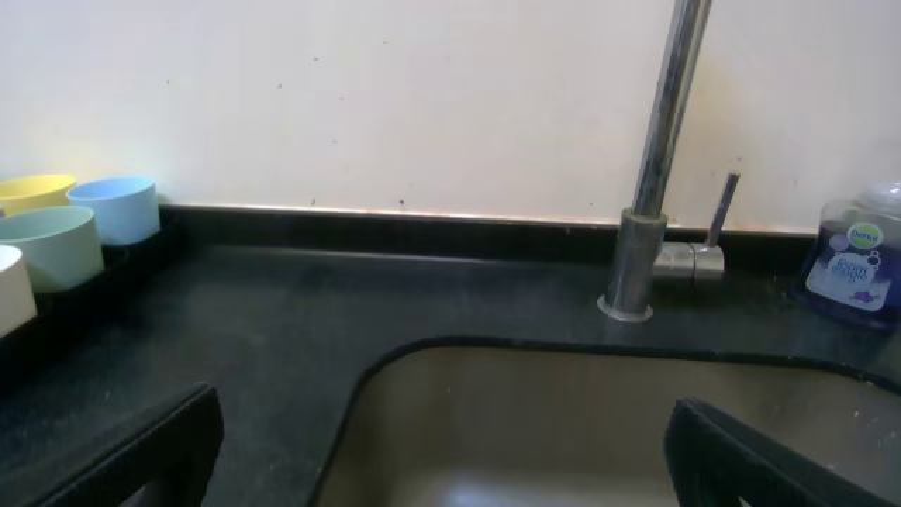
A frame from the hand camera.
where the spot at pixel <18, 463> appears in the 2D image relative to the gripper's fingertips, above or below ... below
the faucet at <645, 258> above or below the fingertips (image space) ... above
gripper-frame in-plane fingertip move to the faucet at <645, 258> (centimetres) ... right 16.1 and down 11.1
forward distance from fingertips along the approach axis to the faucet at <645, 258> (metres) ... 0.272
